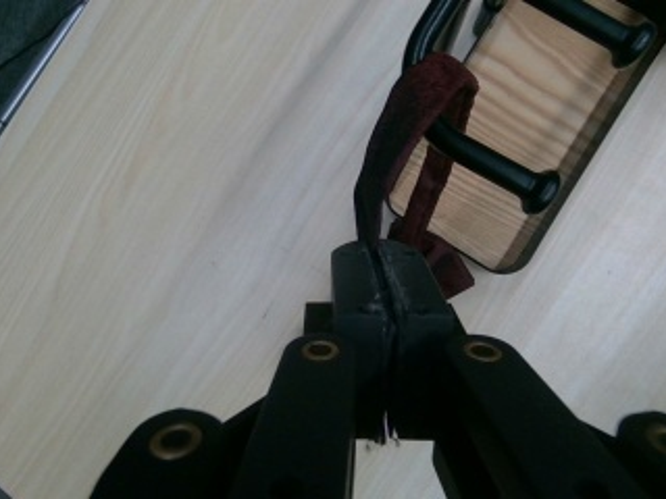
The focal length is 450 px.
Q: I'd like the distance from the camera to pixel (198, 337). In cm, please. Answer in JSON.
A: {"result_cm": 32.4}
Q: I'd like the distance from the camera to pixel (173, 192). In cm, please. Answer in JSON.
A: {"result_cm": 33.2}
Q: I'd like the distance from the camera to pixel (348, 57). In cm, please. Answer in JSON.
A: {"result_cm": 32.1}
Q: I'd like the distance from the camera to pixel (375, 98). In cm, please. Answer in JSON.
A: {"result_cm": 31.6}
